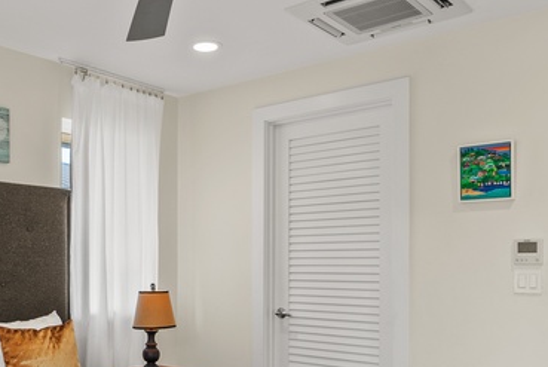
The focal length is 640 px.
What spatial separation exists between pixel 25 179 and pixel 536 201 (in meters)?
2.70

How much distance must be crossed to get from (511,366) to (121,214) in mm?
2381

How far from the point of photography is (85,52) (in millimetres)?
3773

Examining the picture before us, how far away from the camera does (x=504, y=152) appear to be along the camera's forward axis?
3.61 metres

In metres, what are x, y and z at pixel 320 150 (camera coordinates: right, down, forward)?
(0.26, -0.19, 4.29)

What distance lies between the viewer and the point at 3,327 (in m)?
2.84

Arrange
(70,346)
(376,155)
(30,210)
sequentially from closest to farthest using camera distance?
1. (70,346)
2. (30,210)
3. (376,155)

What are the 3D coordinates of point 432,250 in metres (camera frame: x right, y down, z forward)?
(0.84, 0.39, 3.75)

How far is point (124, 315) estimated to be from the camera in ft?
13.3

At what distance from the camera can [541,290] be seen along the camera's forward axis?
3.43 meters

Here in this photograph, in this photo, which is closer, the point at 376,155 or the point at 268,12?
the point at 268,12

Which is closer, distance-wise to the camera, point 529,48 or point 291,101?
point 529,48

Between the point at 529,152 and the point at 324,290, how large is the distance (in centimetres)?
137

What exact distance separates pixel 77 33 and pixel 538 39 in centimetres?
231

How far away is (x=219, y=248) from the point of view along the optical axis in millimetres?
4540

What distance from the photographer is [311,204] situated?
14.1ft

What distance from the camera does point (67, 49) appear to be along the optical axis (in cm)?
370

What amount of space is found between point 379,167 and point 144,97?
160cm

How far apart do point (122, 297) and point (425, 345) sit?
6.04 feet

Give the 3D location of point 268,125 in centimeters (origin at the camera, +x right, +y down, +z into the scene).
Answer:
(-7, -37, 446)

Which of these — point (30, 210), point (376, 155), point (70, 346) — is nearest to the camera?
point (70, 346)

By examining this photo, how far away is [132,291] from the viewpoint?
413 centimetres
